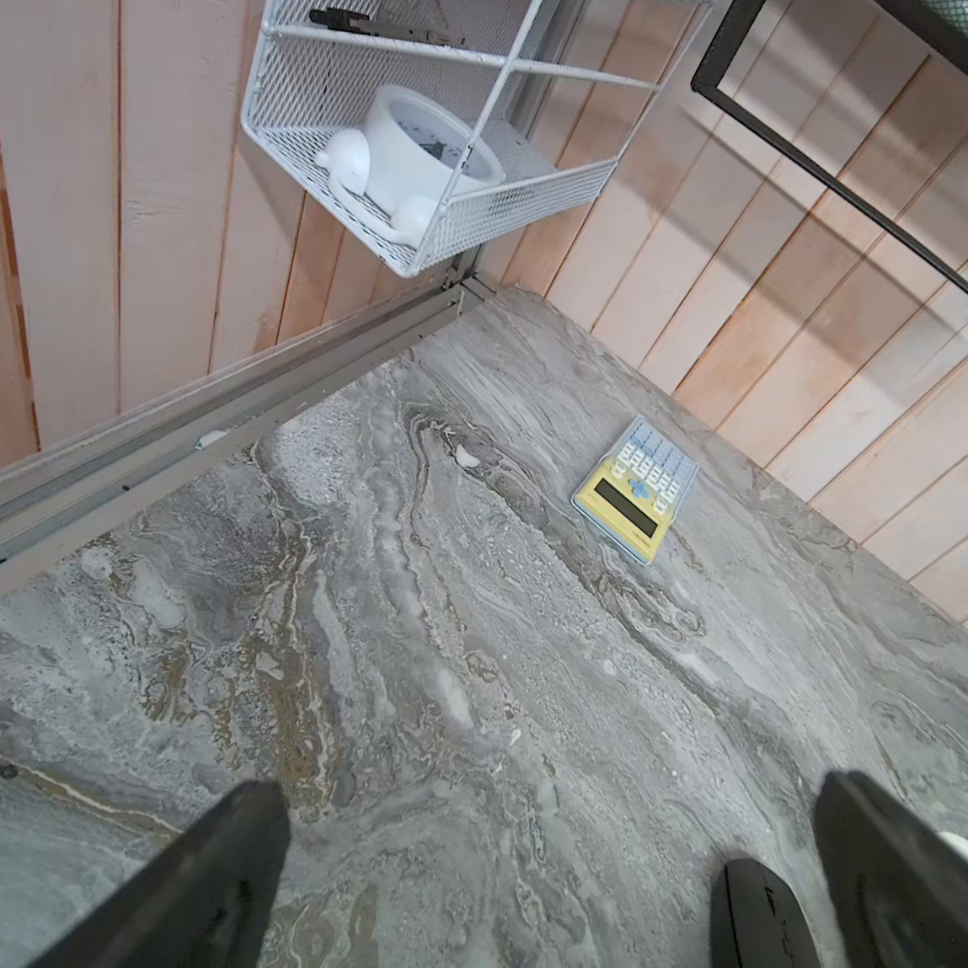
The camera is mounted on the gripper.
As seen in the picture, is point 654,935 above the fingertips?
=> no
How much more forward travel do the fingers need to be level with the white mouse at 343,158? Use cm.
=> 29.2 cm
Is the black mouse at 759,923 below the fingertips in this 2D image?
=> yes
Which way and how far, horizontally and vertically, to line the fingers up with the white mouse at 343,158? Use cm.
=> left by 11.5 cm and up by 9.2 cm
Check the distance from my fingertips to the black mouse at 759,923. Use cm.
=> 27.1 cm
